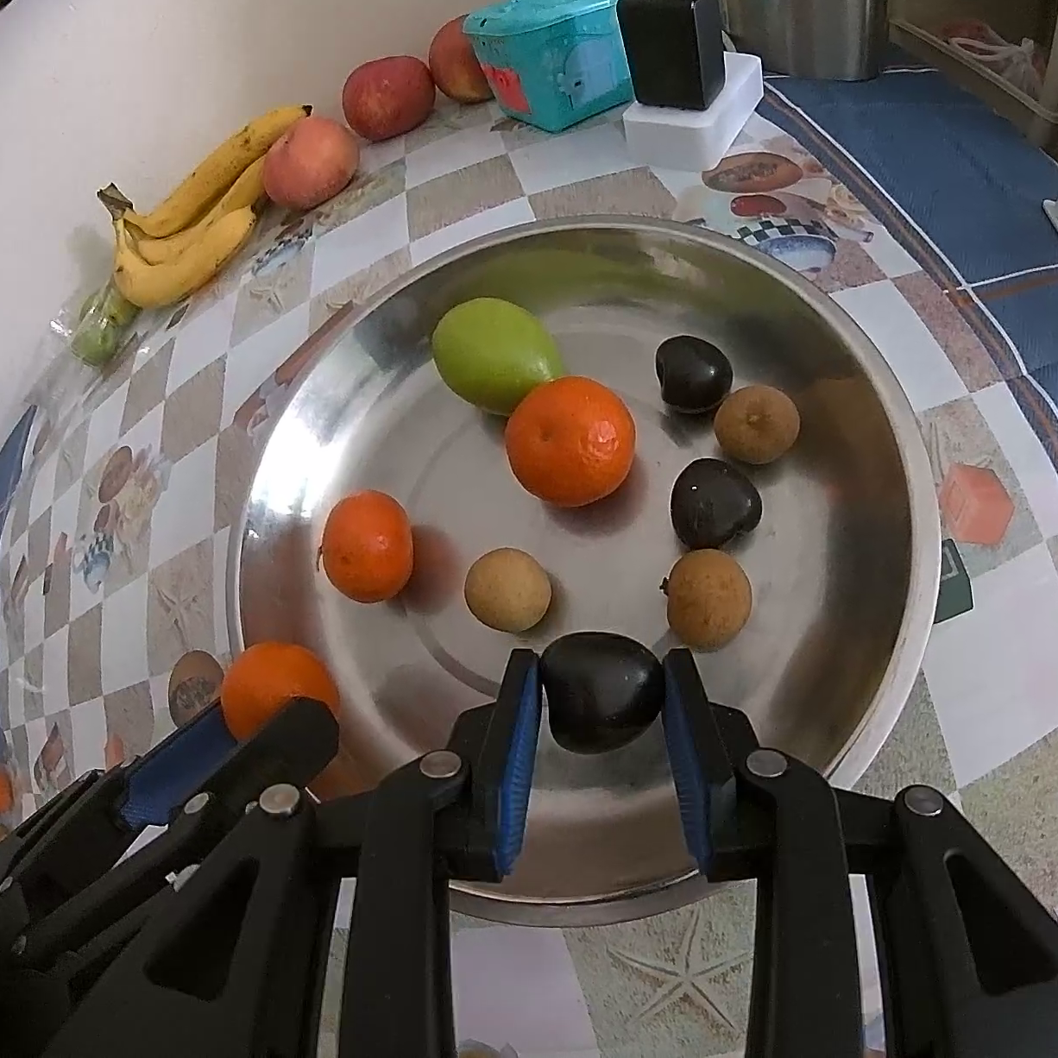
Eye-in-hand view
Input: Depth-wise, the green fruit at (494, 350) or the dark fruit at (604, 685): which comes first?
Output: The dark fruit
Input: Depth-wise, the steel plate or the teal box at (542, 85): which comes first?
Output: The steel plate
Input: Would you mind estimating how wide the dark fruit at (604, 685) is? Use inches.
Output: Approx. 1.0 inches
